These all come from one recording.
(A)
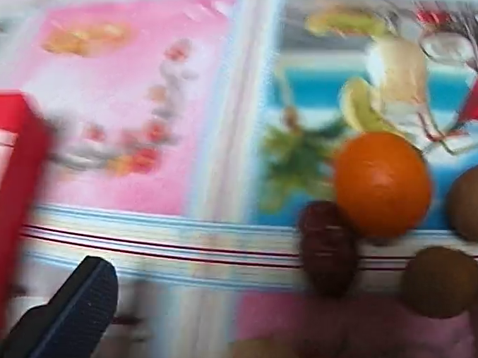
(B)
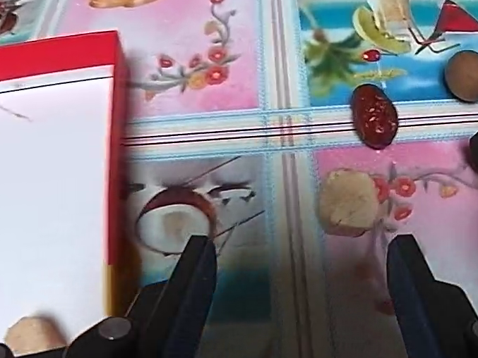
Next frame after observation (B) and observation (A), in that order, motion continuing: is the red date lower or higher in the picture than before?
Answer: Lower.
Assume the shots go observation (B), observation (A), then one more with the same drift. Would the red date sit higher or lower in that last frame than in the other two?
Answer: Lower.
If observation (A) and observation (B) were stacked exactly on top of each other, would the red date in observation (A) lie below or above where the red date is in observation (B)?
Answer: Below.
